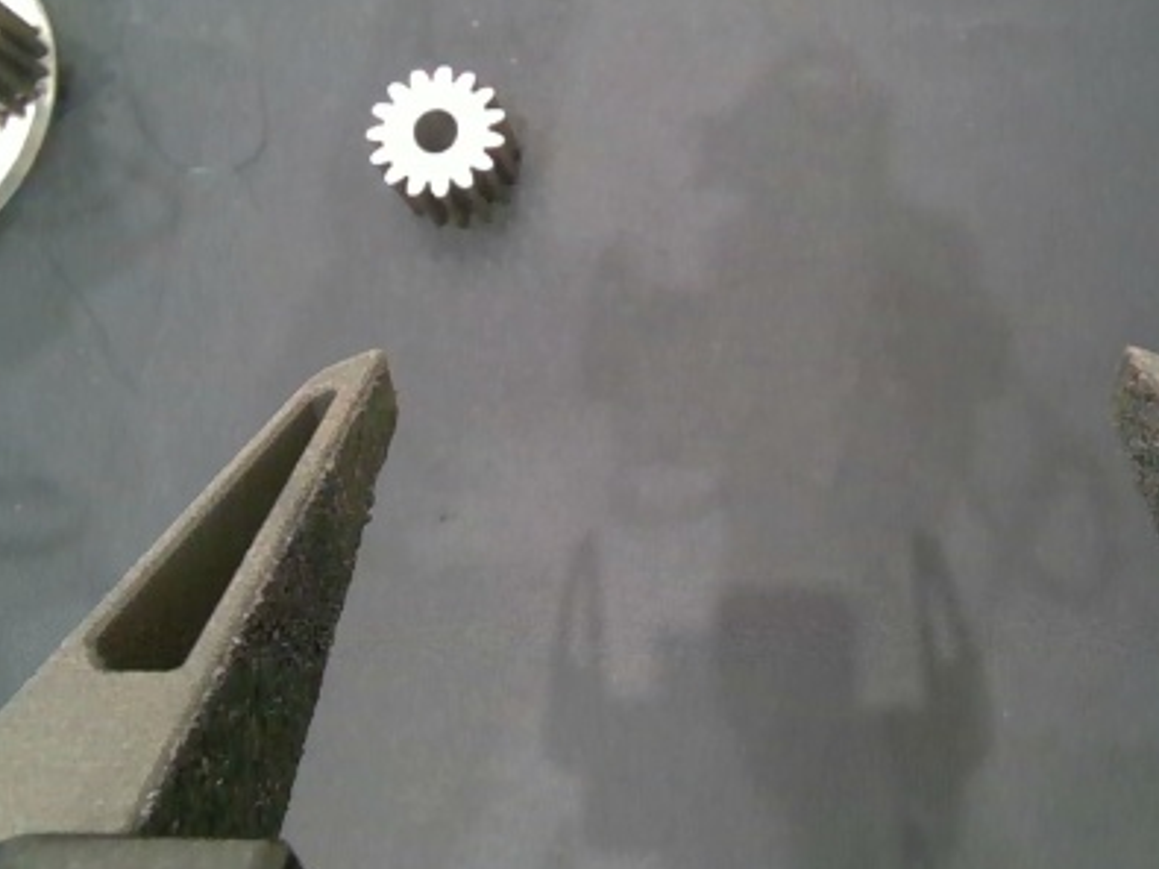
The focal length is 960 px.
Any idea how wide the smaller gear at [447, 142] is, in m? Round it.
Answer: About 0.05 meters, judging by the image.
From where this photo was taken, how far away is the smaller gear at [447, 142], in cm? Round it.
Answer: Maybe 30 centimeters.
